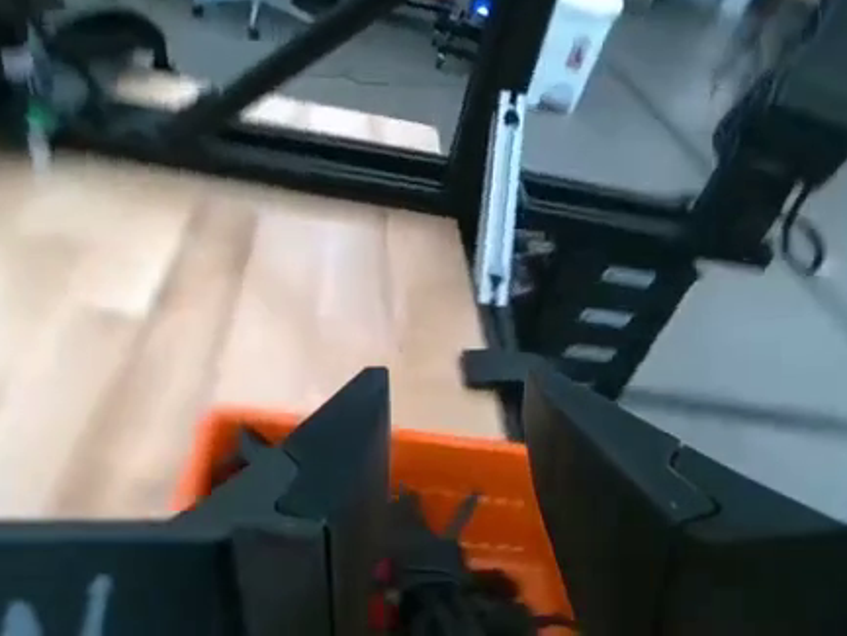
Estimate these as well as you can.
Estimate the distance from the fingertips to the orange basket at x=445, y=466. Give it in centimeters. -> That's about 12.7 centimeters.
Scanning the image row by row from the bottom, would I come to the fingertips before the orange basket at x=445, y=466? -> No.
